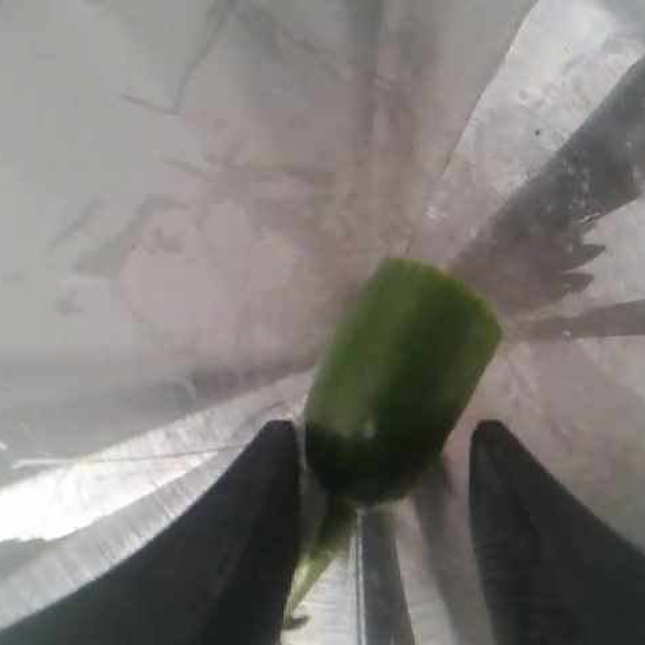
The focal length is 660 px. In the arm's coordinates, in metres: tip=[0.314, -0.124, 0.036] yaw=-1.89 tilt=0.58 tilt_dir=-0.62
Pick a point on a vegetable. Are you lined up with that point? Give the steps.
Vegetable: pixel (399, 378)
Where the gripper would land: (385, 469)
Offset right in the picture ≈ 0.000 m
Offset up in the picture ≈ 0.016 m
Picture right, in the arm's axes = (cos(yaw), sin(yaw)) = (cos(-1.89), sin(-1.89)) = (-0.314, -0.949)
Picture up, in the arm's axes = (-sin(yaw), cos(yaw)) = (0.949, -0.314)
Move = offset right * picture right + offset up * picture up = 0.000 * (-0.314, -0.949) + 0.016 * (0.949, -0.314) = (0.015, -0.005) m
Target = tip + move = (0.314, -0.124) + (0.015, -0.005) = (0.329, -0.129) m
Distance to move = sqrt(0.015^2 + (-0.005)^2) = 0.016 m
Lined up (within 0.02 m)? 0.016 < 0.02, so yes
